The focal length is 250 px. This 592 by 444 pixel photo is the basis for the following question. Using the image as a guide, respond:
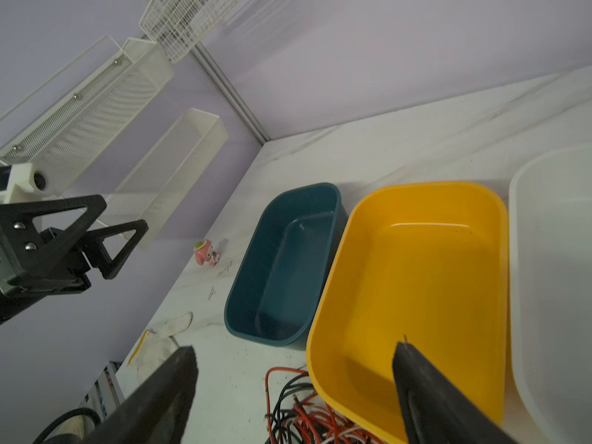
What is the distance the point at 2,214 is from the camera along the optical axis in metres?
0.204

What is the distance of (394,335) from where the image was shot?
0.290 m

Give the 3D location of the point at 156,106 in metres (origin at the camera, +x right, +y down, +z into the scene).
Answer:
(-0.354, -0.275, 0.615)

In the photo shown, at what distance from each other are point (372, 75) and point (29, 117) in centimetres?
68.0

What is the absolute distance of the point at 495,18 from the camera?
0.365 meters

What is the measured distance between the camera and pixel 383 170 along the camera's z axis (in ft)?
1.467

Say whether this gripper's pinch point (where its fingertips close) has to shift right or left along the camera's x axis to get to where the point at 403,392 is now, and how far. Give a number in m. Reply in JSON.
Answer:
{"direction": "right", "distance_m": 0.040}

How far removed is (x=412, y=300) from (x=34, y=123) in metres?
0.707

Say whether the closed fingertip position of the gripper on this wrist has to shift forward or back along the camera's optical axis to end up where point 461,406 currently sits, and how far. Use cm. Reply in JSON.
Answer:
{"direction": "back", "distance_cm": 3.1}

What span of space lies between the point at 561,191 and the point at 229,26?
677mm

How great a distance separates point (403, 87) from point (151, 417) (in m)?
0.597

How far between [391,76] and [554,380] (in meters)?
0.496

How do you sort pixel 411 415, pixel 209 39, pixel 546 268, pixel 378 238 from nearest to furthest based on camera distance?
1. pixel 411 415
2. pixel 546 268
3. pixel 378 238
4. pixel 209 39

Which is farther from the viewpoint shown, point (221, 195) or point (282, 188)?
point (221, 195)

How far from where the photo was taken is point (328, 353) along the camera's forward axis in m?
0.284

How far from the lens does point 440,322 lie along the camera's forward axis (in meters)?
0.271

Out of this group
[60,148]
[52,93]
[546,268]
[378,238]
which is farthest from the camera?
[52,93]

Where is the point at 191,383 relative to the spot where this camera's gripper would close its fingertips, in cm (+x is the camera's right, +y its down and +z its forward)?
(-3.6, 0.9, -0.2)

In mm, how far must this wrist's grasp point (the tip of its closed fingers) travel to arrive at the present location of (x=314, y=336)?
193

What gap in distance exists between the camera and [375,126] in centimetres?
53.2

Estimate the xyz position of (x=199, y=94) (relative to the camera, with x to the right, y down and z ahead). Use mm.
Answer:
(-274, -341, 695)

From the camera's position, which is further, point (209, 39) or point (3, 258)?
point (209, 39)

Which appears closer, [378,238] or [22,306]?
[22,306]

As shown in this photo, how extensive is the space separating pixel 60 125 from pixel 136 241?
0.366m

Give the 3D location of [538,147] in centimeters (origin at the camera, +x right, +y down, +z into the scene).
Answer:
(30.7, -8.9, 31.8)

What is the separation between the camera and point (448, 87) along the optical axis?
0.470 meters

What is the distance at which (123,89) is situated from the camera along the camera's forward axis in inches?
17.59
